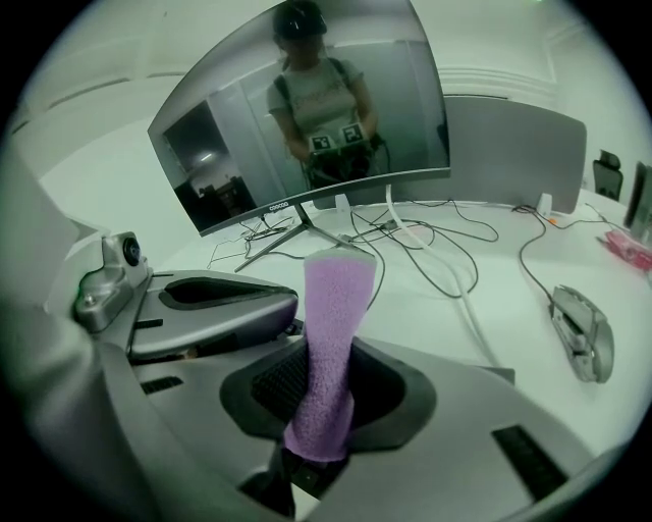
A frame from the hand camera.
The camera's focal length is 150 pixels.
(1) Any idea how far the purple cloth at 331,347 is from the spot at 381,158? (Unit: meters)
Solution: about 0.253 meters
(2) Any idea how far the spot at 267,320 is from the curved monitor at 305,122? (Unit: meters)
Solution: about 0.269 meters
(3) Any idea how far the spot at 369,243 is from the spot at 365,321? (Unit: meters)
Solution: about 0.162 meters
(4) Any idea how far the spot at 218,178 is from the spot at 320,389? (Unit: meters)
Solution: about 0.396 meters
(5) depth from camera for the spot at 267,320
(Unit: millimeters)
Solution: about 83 millimeters
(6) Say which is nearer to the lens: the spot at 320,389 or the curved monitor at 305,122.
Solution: the spot at 320,389
